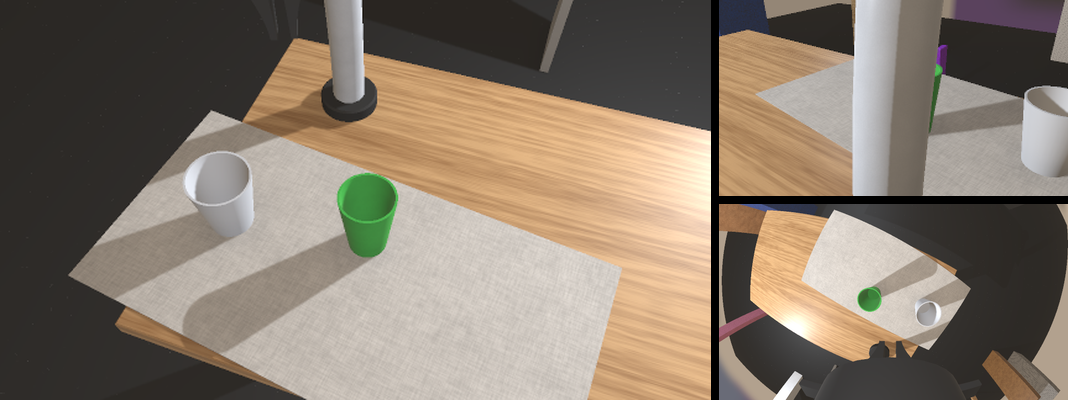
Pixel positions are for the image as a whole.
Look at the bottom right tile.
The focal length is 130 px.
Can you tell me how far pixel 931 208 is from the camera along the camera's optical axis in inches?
45.72

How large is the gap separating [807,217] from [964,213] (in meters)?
1.600

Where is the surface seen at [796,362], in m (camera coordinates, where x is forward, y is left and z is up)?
(1.711, 1.721, -1.071)

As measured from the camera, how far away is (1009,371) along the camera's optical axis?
3.787 ft

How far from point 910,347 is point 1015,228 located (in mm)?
2291

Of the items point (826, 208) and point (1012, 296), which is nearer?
point (826, 208)

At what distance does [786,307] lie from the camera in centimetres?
50.1

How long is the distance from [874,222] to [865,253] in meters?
1.021

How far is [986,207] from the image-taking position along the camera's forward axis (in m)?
1.109

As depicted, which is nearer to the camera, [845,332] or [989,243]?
[845,332]

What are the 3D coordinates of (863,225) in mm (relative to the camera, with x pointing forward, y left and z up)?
(419, 110, 283)

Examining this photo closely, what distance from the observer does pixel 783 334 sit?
1.566 meters

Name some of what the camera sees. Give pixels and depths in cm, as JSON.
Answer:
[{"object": "cup", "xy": [869, 298], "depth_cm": 48.0}]

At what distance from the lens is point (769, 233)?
398mm

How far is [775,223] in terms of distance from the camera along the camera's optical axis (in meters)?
0.387

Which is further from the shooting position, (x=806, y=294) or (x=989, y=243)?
(x=989, y=243)

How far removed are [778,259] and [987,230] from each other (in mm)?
2042

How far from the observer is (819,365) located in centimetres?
169.7
